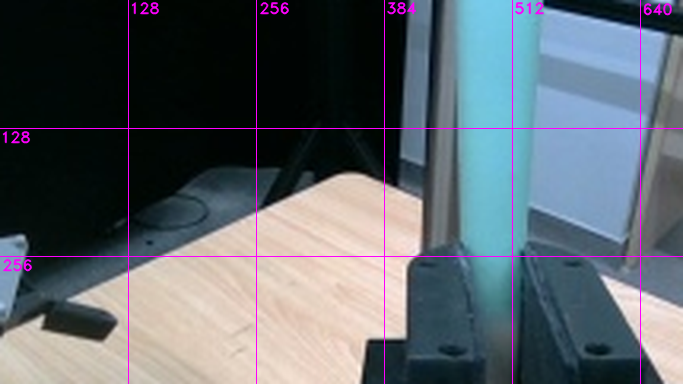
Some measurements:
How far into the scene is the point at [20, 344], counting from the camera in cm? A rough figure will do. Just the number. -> 59
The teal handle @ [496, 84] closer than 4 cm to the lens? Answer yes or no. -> No
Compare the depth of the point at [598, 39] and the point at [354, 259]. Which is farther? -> point at [598, 39]
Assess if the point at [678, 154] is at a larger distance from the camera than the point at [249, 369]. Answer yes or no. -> Yes
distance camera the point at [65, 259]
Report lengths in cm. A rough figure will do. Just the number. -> 170
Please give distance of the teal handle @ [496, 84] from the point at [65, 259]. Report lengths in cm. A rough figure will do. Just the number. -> 176
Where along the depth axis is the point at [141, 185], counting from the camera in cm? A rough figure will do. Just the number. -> 180
